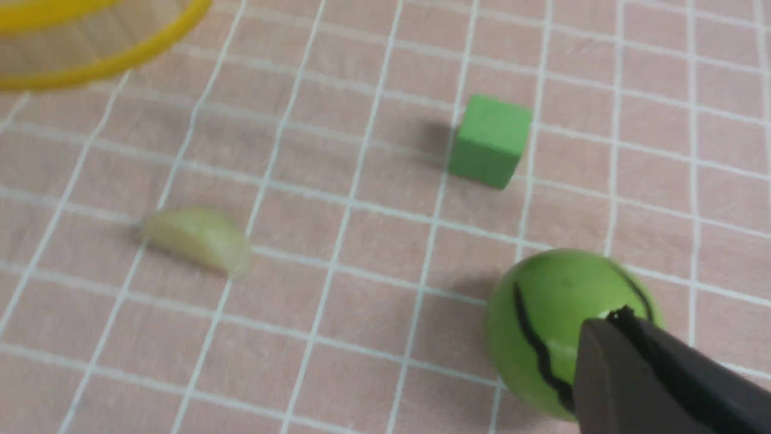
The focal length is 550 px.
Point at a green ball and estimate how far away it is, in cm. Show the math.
Position in the image: (563, 288)
Endpoints: (505, 382), (617, 264)
Size in the image = √((617 - 505)² + (382 - 264)²) = 163 px
Actual size ≈ 7.0 cm
Distance = focal length × actual size / size in the image = 550 × 7.0 / 163 = 23.6 cm
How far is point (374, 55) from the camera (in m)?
0.352
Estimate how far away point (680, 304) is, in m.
0.302
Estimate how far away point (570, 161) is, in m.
0.331
